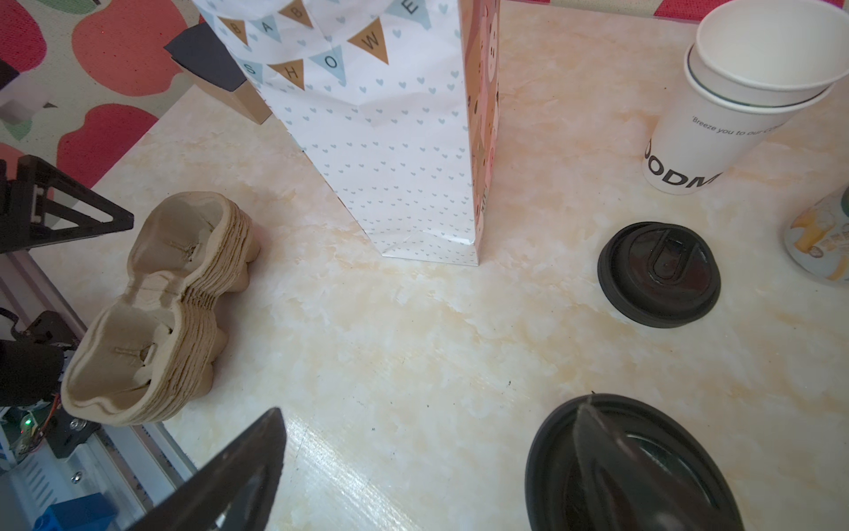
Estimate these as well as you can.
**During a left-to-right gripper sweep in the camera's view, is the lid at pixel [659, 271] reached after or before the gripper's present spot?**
after

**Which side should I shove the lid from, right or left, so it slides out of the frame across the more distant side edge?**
right

